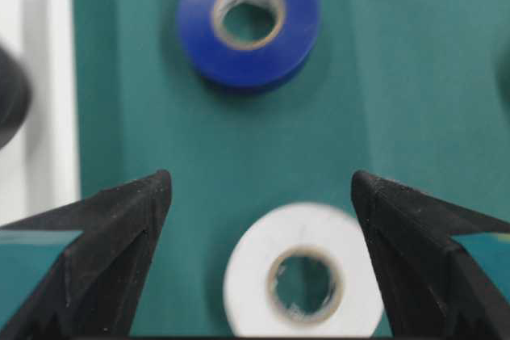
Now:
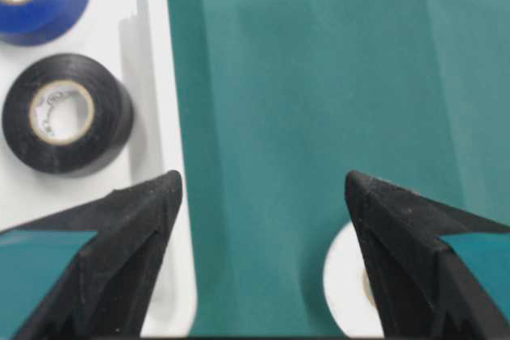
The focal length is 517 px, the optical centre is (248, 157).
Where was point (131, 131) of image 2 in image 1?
[27, 113]
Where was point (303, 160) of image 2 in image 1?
[214, 153]
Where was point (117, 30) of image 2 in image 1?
[19, 0]
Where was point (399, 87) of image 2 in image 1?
[318, 81]
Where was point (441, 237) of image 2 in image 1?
on the gripper
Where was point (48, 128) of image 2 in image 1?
out of view
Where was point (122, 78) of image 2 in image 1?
[21, 54]
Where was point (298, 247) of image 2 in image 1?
[203, 245]
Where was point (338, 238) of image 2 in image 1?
[243, 237]
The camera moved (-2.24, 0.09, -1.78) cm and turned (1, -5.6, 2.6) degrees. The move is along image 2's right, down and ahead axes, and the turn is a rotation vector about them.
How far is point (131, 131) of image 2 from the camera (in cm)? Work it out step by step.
Same point in image 1: (27, 113)
Lens distortion: small
Corrected for the turn = (27, 113) rotated by (-1, 5.6, -2.6) degrees = (83, 132)
Parallax in x = 83 − 131 = -48 px
Pixels from centre = 83 − 248 = -165 px
Depth = (focal length × move right − pixels from centre × move ahead) / parallax = (517 × (-2.24) − (-165) × (-1.78)) / (-48) = (-1158.08 − 293.7) / (-48) = -1451.78 / (-48) = 30.2 cm
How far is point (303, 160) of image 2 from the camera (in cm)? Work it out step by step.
Same point in image 1: (214, 153)
Lens distortion: small
Corrected for the turn = (214, 153) rotated by (-1, 5.6, -2.6) degrees = (265, 162)
Parallax in x = 265 − 303 = -38 px
Pixels from centre = 265 − 248 = 17 px
Depth = (focal length × move right − pixels from centre × move ahead) / parallax = (517 × (-2.24) − 17 × (-1.78)) / (-38) = (-1158.08 − (-30.26)) / (-38) = -1127.82 / (-38) = 29.7 cm
